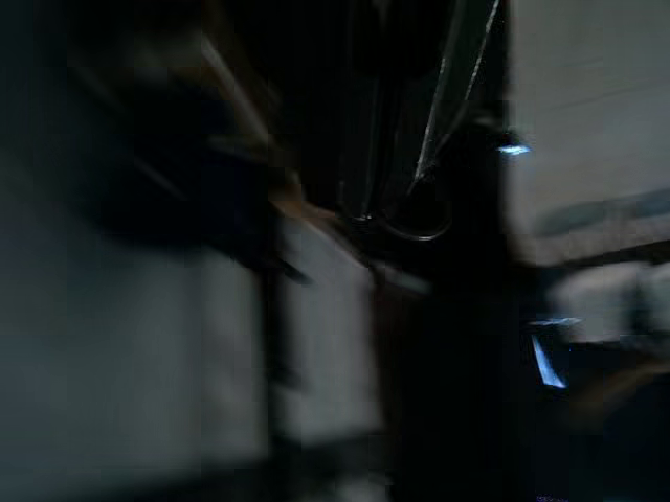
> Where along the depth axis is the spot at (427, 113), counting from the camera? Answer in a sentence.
The spot at (427, 113) is at a depth of 7.0 cm.
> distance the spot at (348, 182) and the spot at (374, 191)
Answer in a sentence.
A string stretched from the spot at (348, 182) to the spot at (374, 191) would measure 0.6 cm.
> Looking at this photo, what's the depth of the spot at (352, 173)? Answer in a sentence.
The spot at (352, 173) appears at a camera distance of 8.1 cm.
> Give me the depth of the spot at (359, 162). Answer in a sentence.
The distance from the camera to the spot at (359, 162) is 7.9 cm.
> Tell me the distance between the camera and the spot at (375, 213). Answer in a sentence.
In this image, the depth of the spot at (375, 213) is roughly 9.0 cm.
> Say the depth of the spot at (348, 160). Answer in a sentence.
From the lens, the spot at (348, 160) is about 7.9 cm away.
